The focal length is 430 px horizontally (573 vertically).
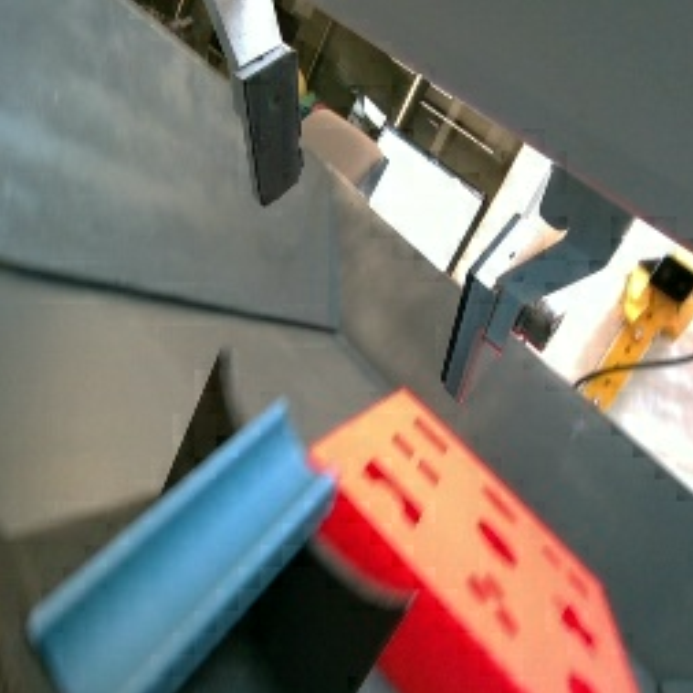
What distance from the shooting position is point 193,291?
40.6 cm

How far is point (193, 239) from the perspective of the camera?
1.361ft

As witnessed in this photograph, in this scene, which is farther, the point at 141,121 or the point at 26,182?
the point at 141,121

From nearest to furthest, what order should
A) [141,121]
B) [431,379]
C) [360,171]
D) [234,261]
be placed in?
1. [141,121]
2. [234,261]
3. [431,379]
4. [360,171]

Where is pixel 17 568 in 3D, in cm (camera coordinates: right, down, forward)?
(-12.0, 6.1, 15.3)

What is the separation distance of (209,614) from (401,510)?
14.8cm

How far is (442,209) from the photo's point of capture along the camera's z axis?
2108 millimetres

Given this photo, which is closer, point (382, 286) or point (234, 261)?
point (234, 261)

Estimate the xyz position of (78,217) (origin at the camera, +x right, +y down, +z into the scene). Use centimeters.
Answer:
(-20.3, -7.3, 31.7)

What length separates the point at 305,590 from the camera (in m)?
0.175

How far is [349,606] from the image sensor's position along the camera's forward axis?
166 mm

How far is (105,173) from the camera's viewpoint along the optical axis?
342 mm

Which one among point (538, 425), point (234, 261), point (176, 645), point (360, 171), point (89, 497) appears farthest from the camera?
point (360, 171)

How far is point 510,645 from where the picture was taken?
230 mm

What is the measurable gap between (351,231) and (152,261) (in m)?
0.358

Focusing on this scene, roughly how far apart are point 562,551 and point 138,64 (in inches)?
20.34

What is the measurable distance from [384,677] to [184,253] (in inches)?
12.52

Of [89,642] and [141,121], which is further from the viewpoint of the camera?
[141,121]

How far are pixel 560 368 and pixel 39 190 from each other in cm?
59.6

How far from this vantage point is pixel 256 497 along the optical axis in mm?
170

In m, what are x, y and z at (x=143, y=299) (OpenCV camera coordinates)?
(-0.172, -0.030, 0.359)

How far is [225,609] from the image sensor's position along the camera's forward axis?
0.141 m

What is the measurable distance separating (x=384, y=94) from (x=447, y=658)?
188.12 inches
